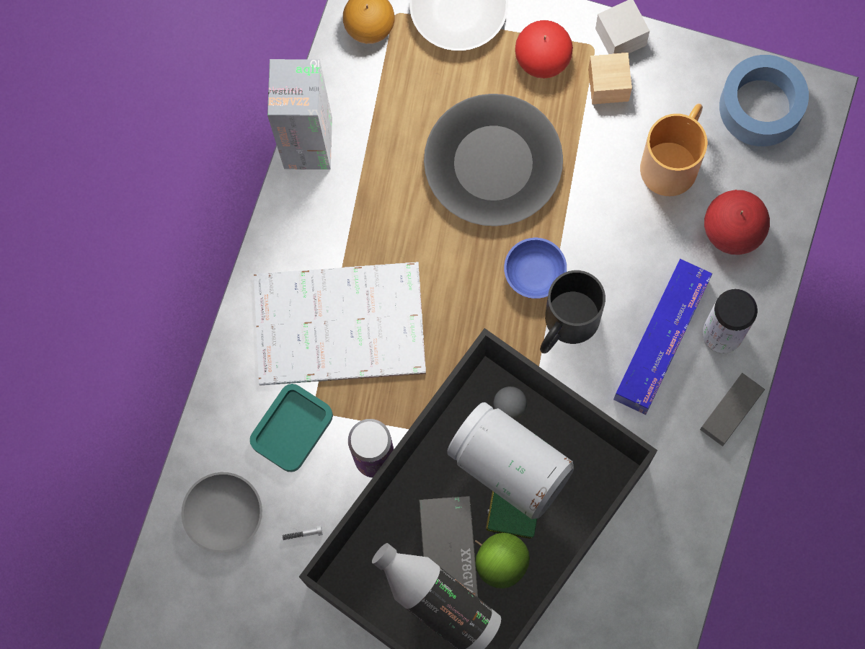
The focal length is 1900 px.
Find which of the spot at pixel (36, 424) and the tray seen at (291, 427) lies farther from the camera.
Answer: the spot at pixel (36, 424)
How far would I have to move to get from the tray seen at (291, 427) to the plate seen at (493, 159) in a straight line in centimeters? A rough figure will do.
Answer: 45 cm
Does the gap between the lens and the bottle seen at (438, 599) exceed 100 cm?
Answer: yes
